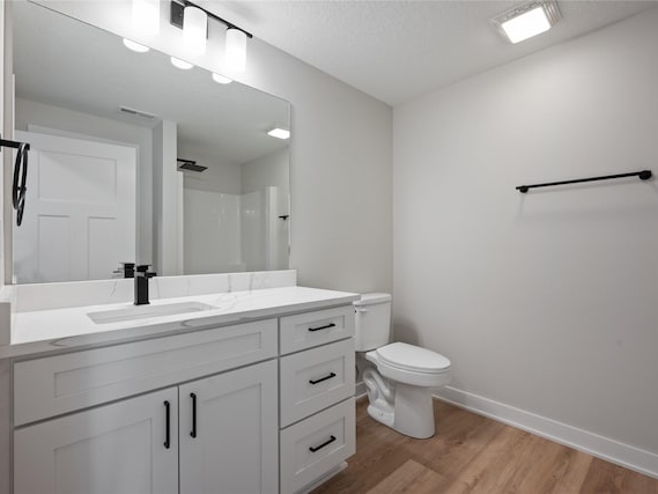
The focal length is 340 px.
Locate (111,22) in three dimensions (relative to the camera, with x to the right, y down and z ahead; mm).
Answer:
(-894, -925, 1438)

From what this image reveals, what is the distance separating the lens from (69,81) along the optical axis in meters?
1.37

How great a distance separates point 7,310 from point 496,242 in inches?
89.8

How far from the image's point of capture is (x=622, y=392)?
1.72m

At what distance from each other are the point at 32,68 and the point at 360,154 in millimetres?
1779

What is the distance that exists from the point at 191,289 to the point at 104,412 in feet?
2.47

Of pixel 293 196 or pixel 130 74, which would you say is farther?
pixel 293 196

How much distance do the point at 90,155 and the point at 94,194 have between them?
159mm

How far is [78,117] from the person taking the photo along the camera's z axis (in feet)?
4.57

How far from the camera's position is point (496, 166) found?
2171 millimetres

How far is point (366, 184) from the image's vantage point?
2528 millimetres

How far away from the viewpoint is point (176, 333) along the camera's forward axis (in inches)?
42.2

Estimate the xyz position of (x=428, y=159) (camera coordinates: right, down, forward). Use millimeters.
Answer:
(745, -655, 2528)

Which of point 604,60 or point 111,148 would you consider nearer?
point 111,148

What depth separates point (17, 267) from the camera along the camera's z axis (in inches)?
49.2

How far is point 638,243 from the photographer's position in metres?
1.67

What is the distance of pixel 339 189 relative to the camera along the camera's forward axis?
234 centimetres

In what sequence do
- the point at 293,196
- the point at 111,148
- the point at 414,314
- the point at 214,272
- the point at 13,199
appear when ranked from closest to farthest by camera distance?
the point at 13,199
the point at 111,148
the point at 214,272
the point at 293,196
the point at 414,314

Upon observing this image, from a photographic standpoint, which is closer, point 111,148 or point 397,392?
point 111,148

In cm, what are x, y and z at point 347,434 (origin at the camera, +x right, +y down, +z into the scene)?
(9, 88, 160)

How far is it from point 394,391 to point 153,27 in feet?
7.41

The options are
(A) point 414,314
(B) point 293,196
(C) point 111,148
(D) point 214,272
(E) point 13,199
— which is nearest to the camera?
(E) point 13,199

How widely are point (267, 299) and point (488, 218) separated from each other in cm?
154
